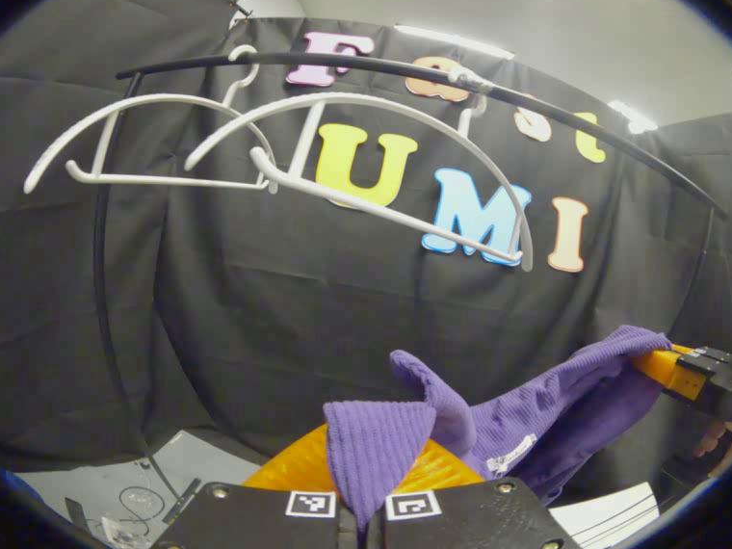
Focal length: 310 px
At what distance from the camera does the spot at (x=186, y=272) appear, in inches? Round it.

36 inches

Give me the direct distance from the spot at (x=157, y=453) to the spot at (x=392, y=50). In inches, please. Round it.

88 inches

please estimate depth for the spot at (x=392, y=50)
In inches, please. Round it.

38 inches

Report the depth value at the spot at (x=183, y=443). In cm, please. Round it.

103 centimetres

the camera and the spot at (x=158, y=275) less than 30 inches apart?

no

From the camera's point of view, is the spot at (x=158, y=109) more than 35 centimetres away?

yes

